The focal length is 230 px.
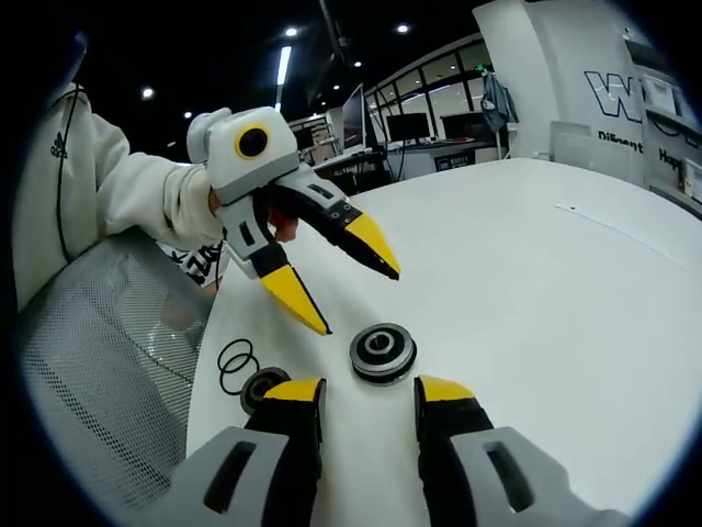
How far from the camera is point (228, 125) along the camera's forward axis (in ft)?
0.40

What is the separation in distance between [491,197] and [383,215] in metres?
0.22

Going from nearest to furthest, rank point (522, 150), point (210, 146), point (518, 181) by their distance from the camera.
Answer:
point (210, 146), point (518, 181), point (522, 150)

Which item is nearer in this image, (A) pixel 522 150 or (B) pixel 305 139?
(A) pixel 522 150

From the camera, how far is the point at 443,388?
0.08m

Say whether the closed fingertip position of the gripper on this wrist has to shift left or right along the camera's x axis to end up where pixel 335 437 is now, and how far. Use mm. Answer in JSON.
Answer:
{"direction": "left", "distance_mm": 20}

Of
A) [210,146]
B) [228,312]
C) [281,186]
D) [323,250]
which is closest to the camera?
[210,146]

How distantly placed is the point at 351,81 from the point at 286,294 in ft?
17.75

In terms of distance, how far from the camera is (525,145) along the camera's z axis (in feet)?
5.46

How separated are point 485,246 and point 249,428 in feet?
0.90

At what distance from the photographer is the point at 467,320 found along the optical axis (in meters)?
0.16

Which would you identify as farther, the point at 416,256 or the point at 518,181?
the point at 518,181

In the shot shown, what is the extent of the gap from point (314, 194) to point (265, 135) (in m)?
0.06

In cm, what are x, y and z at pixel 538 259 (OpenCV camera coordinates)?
(19.0, -1.1, 19.7)

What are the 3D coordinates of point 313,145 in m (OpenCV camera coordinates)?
(-0.785, -2.010, 3.327)

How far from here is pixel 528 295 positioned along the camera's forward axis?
0.16 meters

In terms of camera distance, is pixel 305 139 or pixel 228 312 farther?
pixel 305 139

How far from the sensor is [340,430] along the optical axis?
11.3cm

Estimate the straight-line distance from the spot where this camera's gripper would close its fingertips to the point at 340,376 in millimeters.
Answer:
34

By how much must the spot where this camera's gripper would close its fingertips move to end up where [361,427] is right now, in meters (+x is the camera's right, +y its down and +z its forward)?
(-0.004, 0.030, -0.013)

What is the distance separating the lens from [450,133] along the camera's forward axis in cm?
290.2

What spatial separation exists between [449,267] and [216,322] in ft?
0.93

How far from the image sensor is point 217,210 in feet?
0.53

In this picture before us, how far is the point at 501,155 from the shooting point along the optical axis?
198.7 centimetres

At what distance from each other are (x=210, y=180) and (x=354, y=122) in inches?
30.82

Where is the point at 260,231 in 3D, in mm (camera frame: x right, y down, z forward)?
(-71, -27, 151)

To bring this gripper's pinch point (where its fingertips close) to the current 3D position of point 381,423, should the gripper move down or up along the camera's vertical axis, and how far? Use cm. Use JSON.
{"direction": "down", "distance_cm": 2.7}
